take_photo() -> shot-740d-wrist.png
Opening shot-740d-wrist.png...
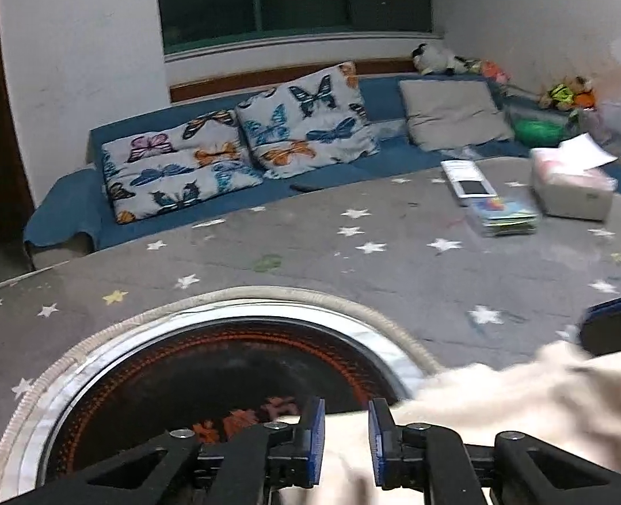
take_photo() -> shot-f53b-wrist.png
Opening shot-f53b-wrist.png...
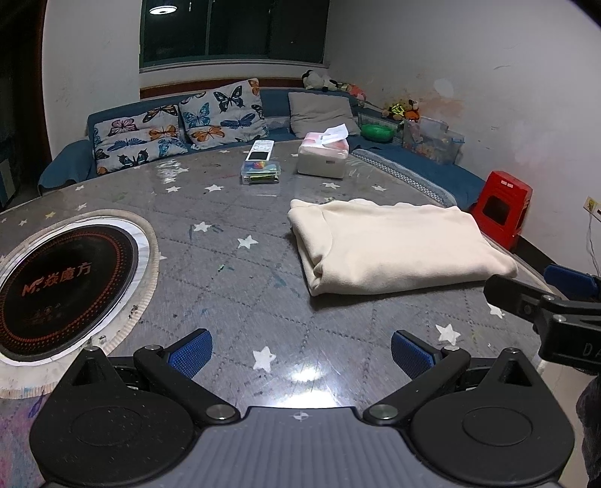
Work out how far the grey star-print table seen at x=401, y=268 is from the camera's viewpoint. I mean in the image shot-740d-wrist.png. 368 mm
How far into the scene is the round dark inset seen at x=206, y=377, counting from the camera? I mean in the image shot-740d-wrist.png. 273 mm
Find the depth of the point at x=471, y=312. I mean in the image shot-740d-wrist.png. 297 mm
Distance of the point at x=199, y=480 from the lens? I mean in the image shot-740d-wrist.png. 80 mm
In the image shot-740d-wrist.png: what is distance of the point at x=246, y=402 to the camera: 249 mm
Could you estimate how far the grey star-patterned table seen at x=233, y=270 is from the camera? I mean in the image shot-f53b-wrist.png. 273 mm
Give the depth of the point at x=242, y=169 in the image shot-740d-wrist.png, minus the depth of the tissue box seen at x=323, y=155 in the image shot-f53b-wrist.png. 1286 mm
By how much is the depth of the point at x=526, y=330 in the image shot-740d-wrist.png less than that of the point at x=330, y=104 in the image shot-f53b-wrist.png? 1847 mm
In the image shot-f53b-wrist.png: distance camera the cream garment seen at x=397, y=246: 284 mm
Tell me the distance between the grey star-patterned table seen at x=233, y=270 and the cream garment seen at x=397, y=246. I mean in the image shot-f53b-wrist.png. 172 mm
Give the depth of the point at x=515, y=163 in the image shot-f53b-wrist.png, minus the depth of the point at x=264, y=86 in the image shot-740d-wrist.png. -763 mm
